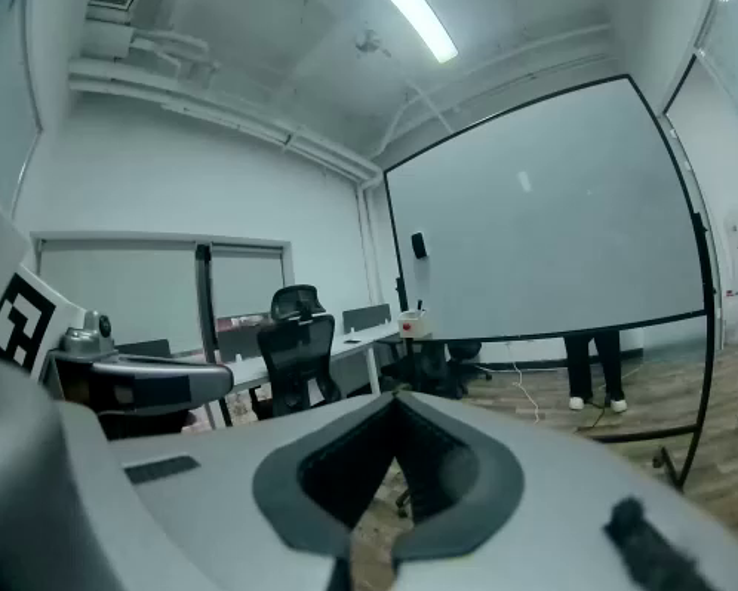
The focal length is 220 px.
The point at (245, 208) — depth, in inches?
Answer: 75.1 inches
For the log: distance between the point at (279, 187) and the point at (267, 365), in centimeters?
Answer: 184.6 centimeters
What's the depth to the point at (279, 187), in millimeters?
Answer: 2166 millimeters
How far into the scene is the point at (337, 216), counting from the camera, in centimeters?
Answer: 274.6 centimeters
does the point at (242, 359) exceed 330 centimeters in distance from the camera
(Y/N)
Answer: N
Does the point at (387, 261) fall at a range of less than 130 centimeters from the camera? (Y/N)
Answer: N
